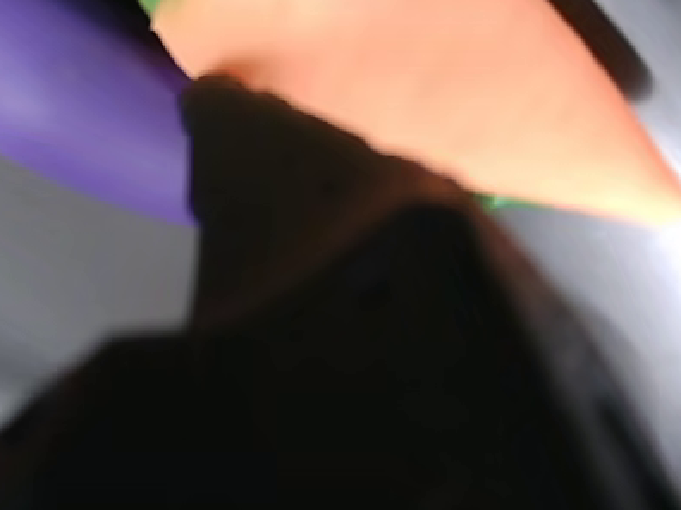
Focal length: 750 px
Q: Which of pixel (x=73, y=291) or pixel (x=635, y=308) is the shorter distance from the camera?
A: Pixel (x=635, y=308).
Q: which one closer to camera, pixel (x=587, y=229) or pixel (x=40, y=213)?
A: Pixel (x=587, y=229).
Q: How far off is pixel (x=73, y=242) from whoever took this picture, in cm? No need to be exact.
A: 22 cm.
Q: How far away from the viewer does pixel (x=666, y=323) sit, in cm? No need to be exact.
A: 20 cm.
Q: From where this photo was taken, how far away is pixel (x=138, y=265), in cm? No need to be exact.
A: 22 cm.
